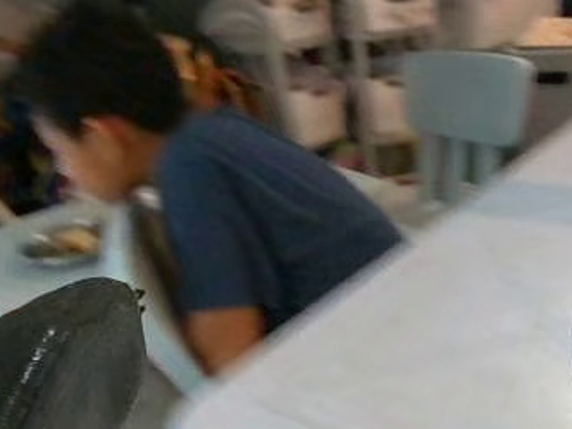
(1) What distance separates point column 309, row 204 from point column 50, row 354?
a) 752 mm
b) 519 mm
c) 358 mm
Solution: a
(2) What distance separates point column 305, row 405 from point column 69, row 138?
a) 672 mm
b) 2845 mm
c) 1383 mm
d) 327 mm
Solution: a
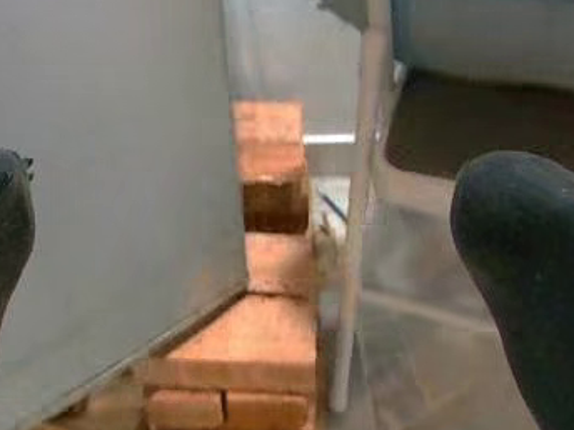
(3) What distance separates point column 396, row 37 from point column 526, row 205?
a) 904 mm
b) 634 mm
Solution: b
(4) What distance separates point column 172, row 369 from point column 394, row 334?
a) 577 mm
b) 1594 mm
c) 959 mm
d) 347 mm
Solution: d
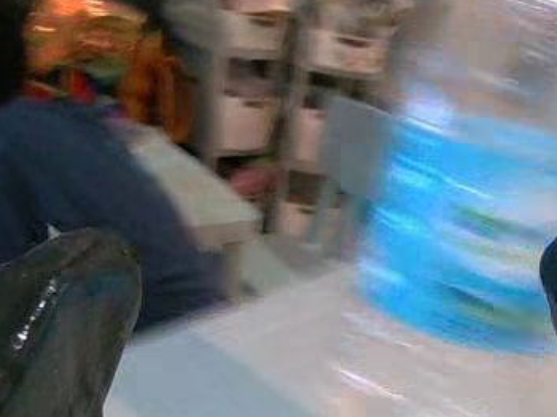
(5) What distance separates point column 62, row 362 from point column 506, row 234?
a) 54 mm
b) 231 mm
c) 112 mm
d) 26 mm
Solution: c
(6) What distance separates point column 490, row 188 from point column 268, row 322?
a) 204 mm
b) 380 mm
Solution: a
